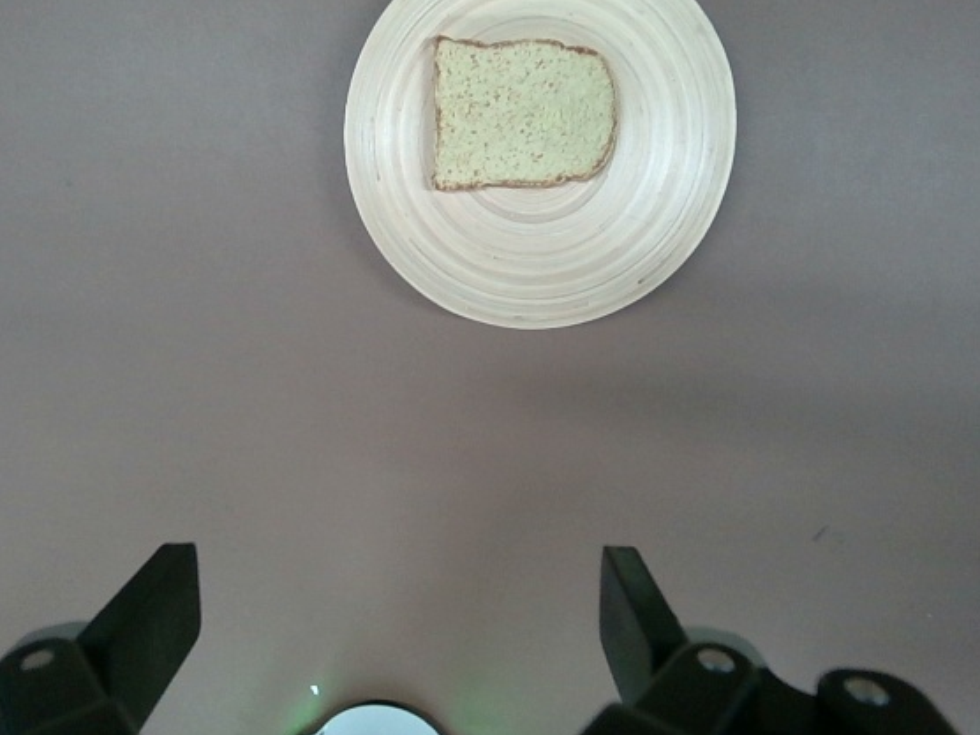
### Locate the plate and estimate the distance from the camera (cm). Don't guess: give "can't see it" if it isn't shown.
541,268, 56.9cm

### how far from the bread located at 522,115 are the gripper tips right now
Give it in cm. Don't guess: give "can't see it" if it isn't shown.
44.2cm

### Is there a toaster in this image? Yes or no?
No

